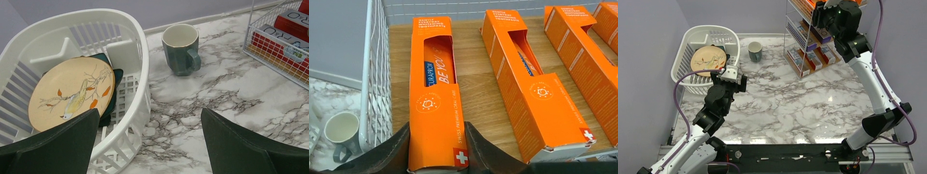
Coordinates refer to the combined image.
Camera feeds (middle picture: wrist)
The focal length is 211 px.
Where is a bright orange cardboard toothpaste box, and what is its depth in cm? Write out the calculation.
Pixel: (434, 92)
Endpoints: (410, 95), (460, 92)
Span in pixels = √((460 - 410)² + (95 - 92)²) = 50 px
True span ≈ 3.3 cm
Distance = focal length · true span / span in pixels = 211 · 3.3 / 50 = 13.9 cm
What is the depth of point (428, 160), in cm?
10.6
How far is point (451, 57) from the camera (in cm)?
18.2
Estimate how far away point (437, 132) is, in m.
0.118
